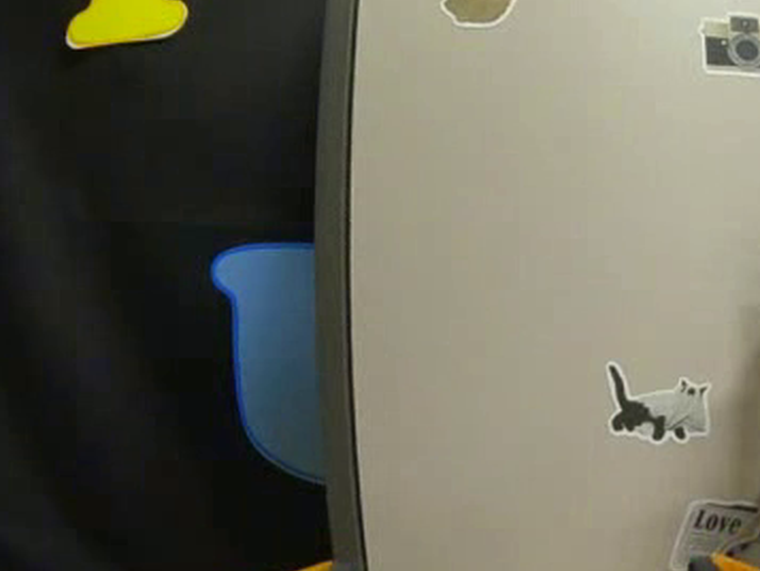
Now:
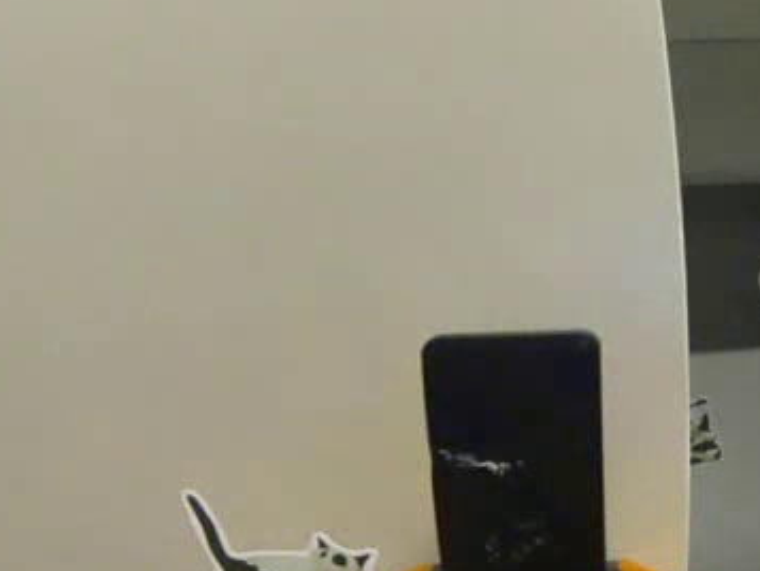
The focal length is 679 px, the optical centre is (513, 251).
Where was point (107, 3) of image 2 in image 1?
[556, 92]
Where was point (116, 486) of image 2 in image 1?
[555, 369]
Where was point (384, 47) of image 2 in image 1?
[725, 147]
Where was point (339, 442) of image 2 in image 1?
[699, 330]
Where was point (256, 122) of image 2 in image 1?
[664, 176]
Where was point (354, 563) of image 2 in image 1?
[697, 396]
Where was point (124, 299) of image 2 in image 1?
[581, 261]
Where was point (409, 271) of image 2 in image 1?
[738, 250]
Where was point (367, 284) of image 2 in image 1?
[718, 256]
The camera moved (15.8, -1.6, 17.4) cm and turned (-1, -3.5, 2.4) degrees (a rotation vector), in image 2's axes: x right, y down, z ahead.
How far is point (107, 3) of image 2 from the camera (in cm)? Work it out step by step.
Match in image 1: (556, 92)
Lens distortion: too large to triangulate
Estimated depth ≈ 16.3 cm
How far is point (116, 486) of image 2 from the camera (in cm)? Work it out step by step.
Match in image 1: (555, 369)
Lens distortion: too large to triangulate
Estimated depth ≈ 16.1 cm
